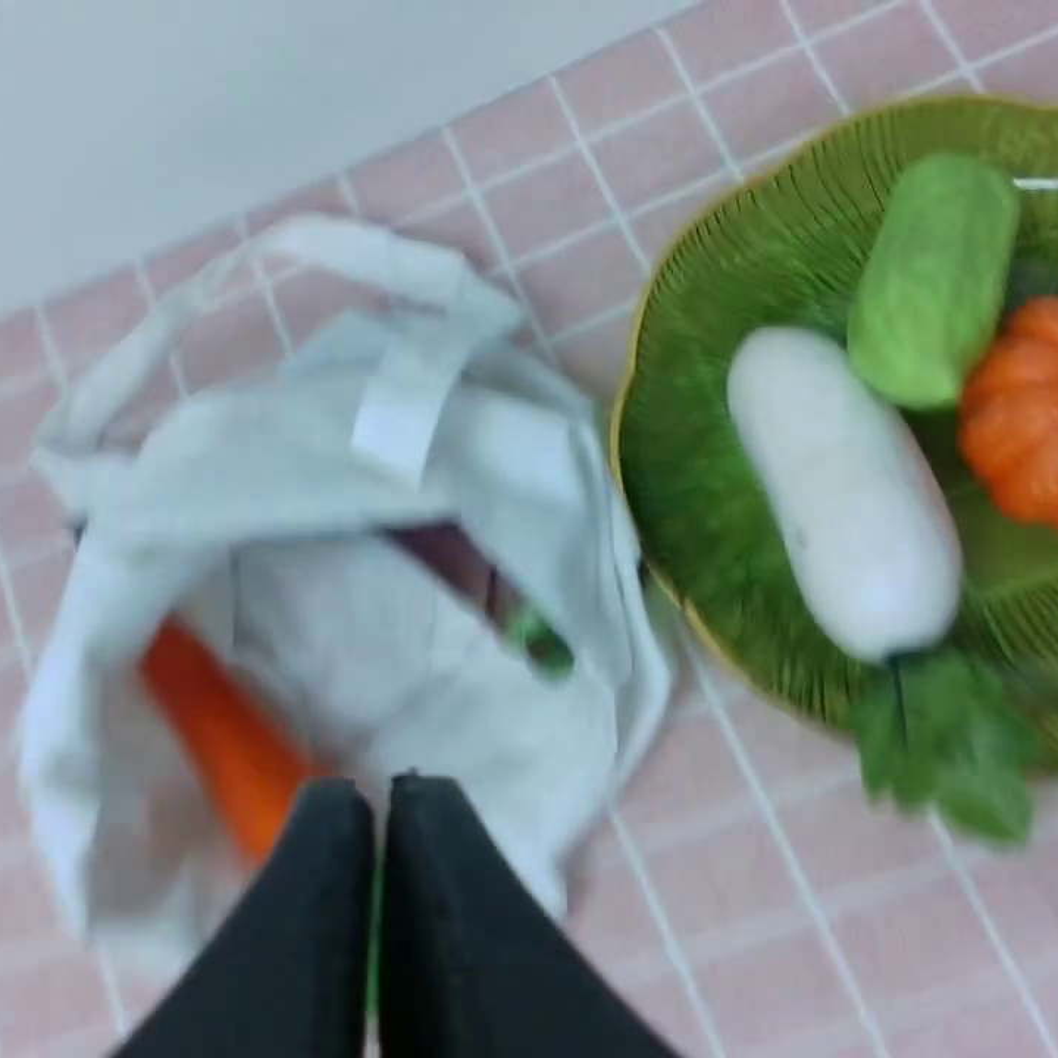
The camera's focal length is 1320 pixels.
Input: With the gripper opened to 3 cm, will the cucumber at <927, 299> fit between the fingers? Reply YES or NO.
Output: NO
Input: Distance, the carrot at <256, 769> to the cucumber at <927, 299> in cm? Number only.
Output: 25.9
